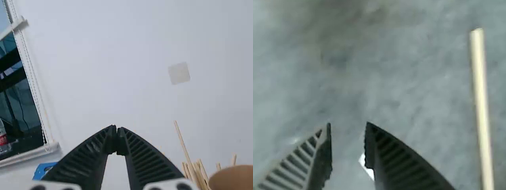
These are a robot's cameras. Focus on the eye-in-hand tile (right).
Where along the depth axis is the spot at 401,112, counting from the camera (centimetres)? The depth is 19.9 cm.
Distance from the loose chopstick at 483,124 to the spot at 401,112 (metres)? Around 0.053 m.
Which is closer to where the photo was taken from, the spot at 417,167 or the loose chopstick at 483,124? The spot at 417,167 is nearer.
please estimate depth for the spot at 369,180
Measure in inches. 7.9 in from the camera.
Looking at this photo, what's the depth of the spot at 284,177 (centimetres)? It's roughly 9.6 cm from the lens.
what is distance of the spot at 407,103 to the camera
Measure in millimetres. Looks like 199 mm.
